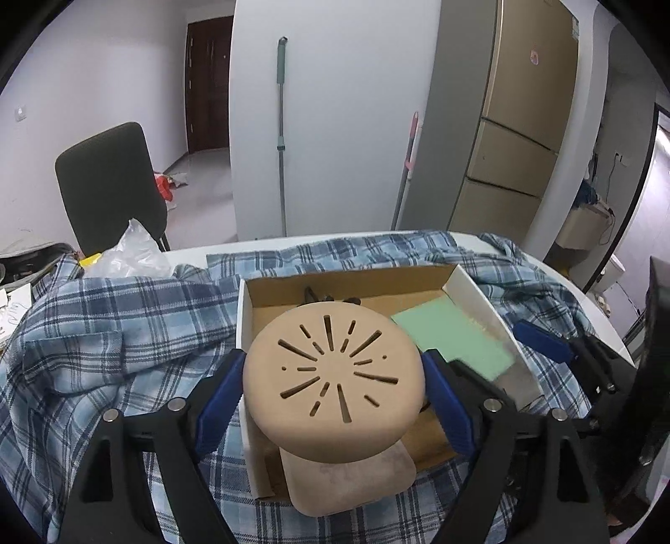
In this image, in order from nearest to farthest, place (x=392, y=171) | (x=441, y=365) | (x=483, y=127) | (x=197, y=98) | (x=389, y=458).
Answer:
(x=441, y=365) < (x=389, y=458) < (x=483, y=127) < (x=392, y=171) < (x=197, y=98)

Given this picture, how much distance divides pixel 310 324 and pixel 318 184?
124.7 centimetres

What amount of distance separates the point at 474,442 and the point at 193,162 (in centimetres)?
378.5

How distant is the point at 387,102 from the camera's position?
3.274ft

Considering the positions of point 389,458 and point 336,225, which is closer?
point 389,458

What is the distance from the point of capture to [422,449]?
16.3 centimetres

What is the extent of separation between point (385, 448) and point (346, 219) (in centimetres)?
140.2

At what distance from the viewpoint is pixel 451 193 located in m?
0.960

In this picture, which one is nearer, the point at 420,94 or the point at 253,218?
the point at 420,94

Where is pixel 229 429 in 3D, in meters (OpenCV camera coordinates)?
(-0.082, 0.114, 0.165)

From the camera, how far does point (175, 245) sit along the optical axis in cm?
153.4

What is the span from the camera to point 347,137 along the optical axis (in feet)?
3.627

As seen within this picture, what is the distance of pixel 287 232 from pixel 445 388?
140.7 cm

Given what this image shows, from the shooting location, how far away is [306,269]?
0.993ft

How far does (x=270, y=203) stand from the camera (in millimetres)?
1281

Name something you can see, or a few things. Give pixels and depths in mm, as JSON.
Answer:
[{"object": "cardboard box", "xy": [348, 283], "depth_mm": 258}]

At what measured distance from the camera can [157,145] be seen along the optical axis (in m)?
2.139

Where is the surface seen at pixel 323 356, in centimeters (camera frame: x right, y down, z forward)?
(-0.5, 3.2, 10.7)
